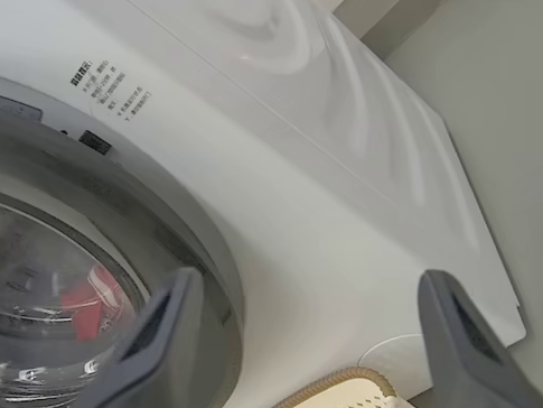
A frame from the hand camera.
Input: Which has more distance from the camera: the point at (438, 36) or the point at (172, 90)?
Output: point at (438, 36)
Input: Tell me the distance from the viewpoint to the point at (81, 117). In inches, please. Leave out the unit.
Output: 16.1
Input: i need the depth for the point at (49, 53)
In inches, please. Leave out the unit.
Output: 14.6
Input: what is distance of the point at (161, 90) to the camera
In inches, please. Leave out the unit.
Output: 15.2
Input: What distance separates the point at (372, 287) from the camera? In inches, please. Leave out the unit.
Output: 19.9
Input: What's the depth of the point at (197, 73) in this frame? In inches, please. Leave out the unit.
Output: 16.0
